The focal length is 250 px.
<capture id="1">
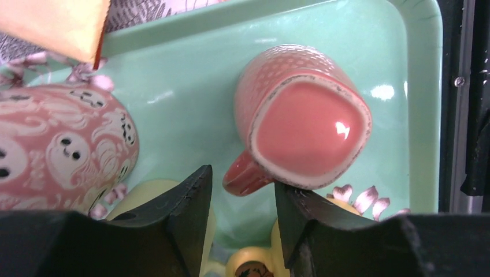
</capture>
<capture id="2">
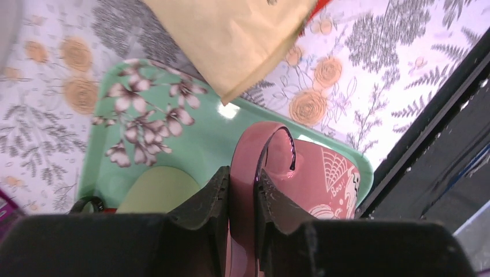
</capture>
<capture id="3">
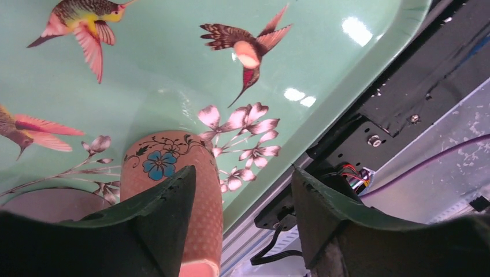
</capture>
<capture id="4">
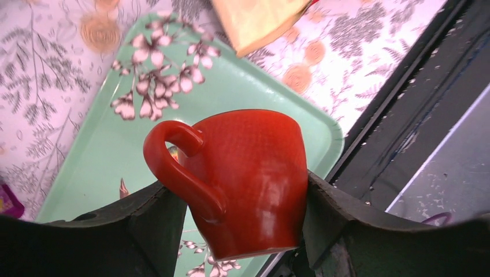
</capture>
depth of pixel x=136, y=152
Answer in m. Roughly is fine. I'd say 0.31 meters.
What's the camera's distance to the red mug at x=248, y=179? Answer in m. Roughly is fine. Approximately 0.09 meters.
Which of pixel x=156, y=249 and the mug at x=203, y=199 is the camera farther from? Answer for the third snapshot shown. It would be the mug at x=203, y=199.
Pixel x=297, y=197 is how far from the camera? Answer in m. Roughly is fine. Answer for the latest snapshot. The camera is 0.10 meters from pixel x=297, y=197.
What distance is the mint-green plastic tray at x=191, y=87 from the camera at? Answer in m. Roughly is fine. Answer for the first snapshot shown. I'd estimate 0.18 meters.
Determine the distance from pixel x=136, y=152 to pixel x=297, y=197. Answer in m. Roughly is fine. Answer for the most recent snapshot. It comes to 0.26 meters.
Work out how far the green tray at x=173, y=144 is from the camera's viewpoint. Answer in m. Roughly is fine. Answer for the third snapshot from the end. Around 0.28 meters.
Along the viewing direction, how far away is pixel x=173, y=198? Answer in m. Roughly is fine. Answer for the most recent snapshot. 0.12 meters, roughly.
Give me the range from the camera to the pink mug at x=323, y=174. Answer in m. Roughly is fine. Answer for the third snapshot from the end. 0.15 meters.
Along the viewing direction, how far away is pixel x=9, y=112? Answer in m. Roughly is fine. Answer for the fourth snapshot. Close to 0.27 meters.
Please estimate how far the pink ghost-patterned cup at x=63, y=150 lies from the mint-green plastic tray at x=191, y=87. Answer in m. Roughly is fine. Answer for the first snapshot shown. Around 0.09 meters, point to point.
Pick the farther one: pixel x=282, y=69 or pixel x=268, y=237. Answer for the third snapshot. Pixel x=268, y=237, it's more distant.
